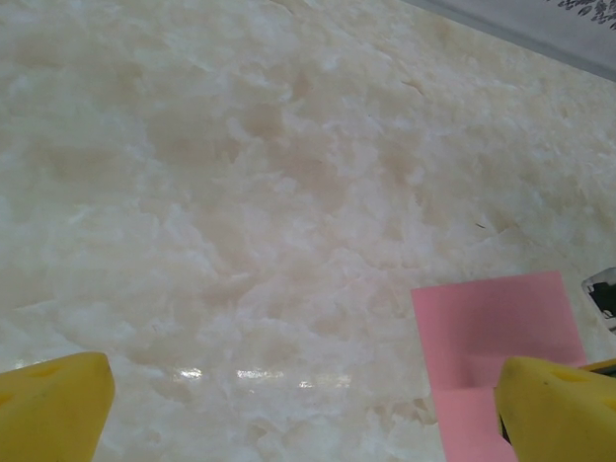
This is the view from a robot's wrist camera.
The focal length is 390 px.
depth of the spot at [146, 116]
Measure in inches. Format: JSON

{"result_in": 11.7}

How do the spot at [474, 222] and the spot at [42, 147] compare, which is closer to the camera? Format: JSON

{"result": "spot at [42, 147]"}

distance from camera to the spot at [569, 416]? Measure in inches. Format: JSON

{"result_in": 2.8}

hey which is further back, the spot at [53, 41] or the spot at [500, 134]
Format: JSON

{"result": "spot at [500, 134]"}

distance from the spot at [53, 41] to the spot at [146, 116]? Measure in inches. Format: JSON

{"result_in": 3.4}

